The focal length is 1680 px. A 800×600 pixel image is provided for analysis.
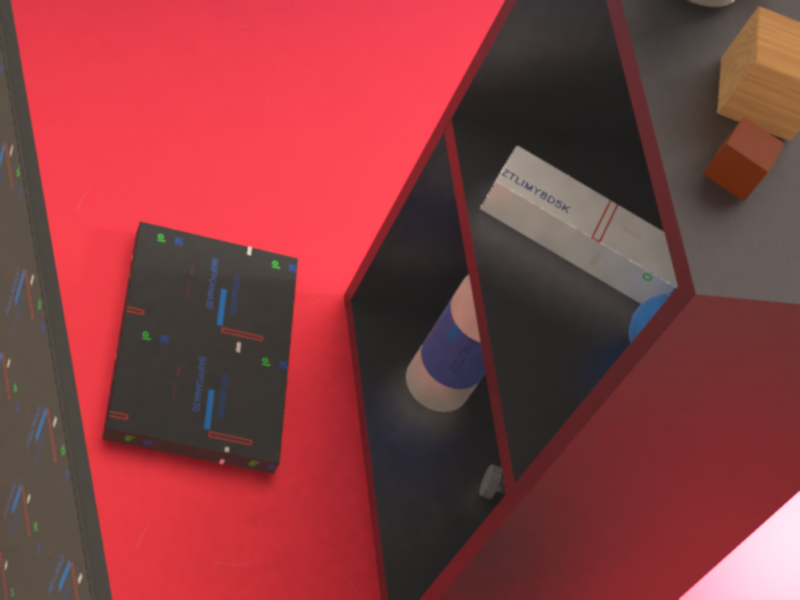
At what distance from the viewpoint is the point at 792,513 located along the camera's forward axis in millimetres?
1582

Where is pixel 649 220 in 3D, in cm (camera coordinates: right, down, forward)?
(19.9, -6.3, 133.6)

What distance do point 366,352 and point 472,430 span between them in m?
0.117

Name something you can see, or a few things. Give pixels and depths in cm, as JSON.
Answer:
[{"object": "box", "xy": [582, 227], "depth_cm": 125.8}, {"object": "bolt", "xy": [492, 482], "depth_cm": 143.8}]

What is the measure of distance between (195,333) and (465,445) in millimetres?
257

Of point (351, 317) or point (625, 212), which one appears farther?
point (351, 317)

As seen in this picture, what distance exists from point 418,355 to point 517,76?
11.75 inches

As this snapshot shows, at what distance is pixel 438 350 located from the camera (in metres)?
1.438

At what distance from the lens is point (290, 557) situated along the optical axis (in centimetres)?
138.1

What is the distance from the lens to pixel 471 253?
126.2 cm

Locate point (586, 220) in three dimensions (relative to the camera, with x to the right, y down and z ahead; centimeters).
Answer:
(14.0, -6.0, 126.3)

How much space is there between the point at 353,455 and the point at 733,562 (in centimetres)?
36.6

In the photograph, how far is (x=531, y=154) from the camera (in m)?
1.282

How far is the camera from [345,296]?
154.3 centimetres

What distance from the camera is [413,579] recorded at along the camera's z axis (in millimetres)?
1390

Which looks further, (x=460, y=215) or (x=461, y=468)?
(x=461, y=468)

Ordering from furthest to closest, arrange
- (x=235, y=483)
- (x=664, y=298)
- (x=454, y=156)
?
(x=235, y=483)
(x=454, y=156)
(x=664, y=298)

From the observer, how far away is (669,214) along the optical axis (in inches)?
38.49
